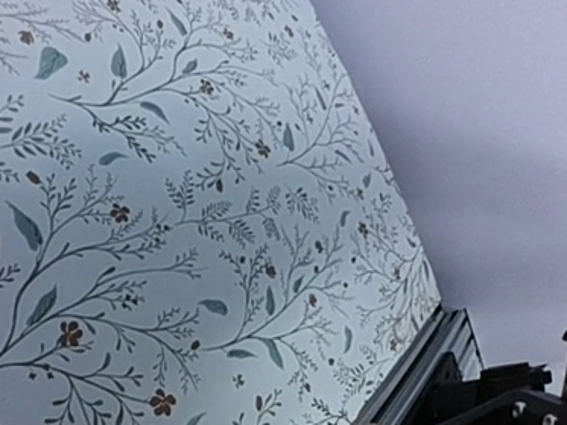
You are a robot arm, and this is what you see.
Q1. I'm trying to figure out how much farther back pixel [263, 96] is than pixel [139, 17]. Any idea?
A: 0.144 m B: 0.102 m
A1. B

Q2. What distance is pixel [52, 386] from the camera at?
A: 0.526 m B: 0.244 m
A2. B

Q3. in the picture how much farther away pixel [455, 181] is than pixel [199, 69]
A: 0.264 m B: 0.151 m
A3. A

